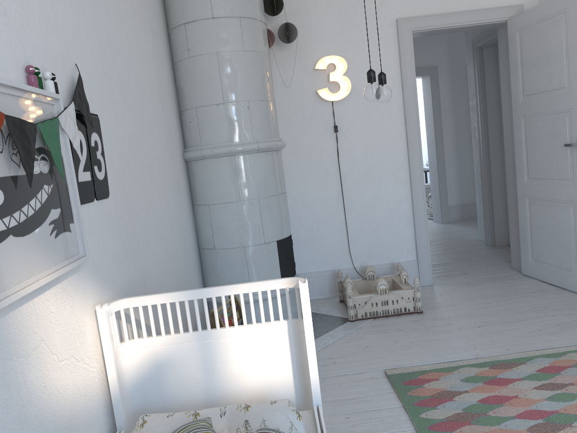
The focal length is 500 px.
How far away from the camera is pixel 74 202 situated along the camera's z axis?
1473 millimetres

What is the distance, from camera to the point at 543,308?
337cm

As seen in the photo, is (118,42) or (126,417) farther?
(118,42)

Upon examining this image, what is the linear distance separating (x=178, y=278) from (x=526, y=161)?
2841mm

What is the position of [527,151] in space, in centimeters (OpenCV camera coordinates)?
(187, -54, 390)

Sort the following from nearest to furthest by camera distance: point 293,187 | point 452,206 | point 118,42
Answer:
1. point 118,42
2. point 293,187
3. point 452,206

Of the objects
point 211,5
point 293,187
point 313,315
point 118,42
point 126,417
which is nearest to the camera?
point 126,417

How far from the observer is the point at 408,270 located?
4.20 metres

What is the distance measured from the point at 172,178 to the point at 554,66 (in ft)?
8.94

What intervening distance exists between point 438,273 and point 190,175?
2.42 metres

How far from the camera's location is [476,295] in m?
3.81

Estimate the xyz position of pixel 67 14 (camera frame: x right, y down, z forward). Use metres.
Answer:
(-0.74, -0.69, 1.67)

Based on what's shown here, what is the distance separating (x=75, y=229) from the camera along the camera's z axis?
4.78ft

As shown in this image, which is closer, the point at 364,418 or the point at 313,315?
the point at 364,418

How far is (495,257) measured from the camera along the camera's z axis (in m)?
4.83

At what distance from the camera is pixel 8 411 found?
41.6 inches

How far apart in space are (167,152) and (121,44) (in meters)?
0.81

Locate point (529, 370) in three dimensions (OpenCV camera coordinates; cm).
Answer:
(122, 75, 252)

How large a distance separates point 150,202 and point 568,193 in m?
2.86

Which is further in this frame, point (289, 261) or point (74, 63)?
point (289, 261)

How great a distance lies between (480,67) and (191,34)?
10.4 ft

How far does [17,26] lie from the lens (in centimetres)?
131

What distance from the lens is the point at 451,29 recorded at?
399 centimetres
